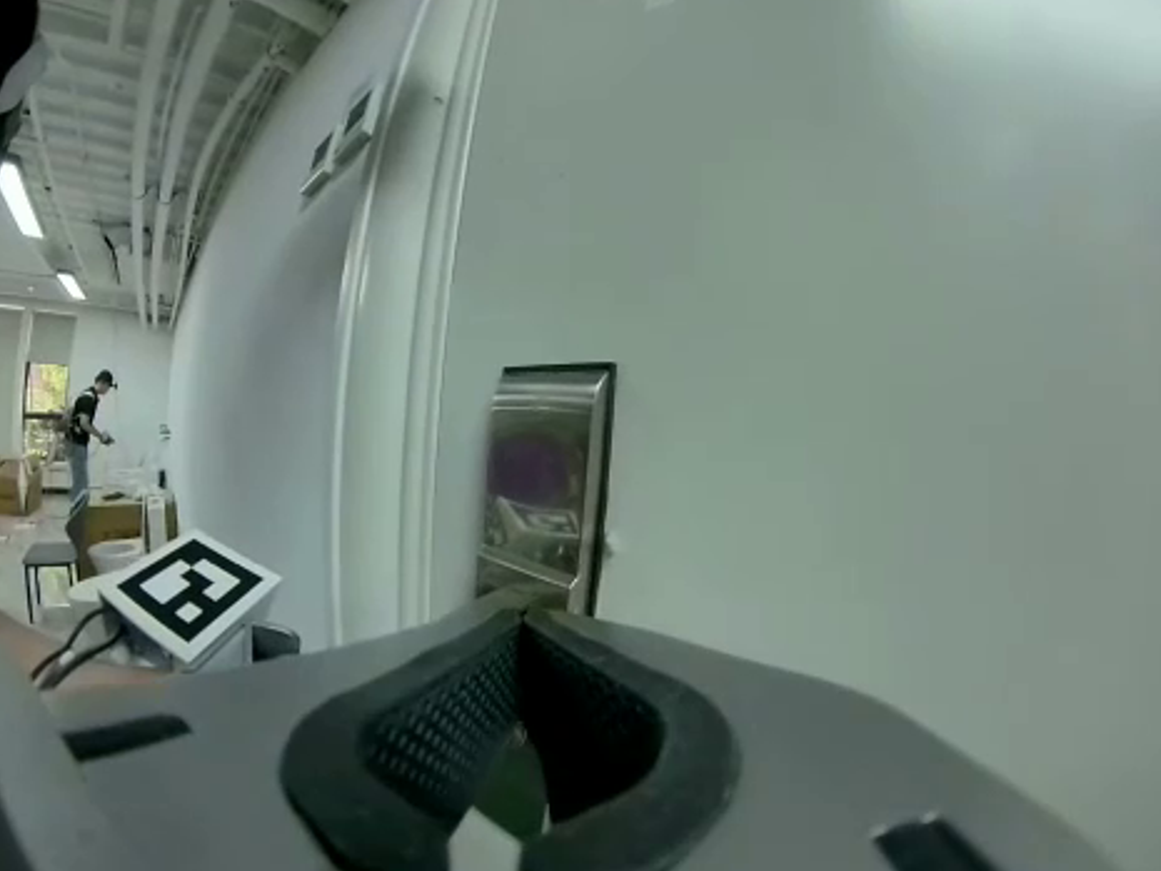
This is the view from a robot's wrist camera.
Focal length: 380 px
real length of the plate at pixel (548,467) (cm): 11.6
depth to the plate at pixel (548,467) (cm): 18.5
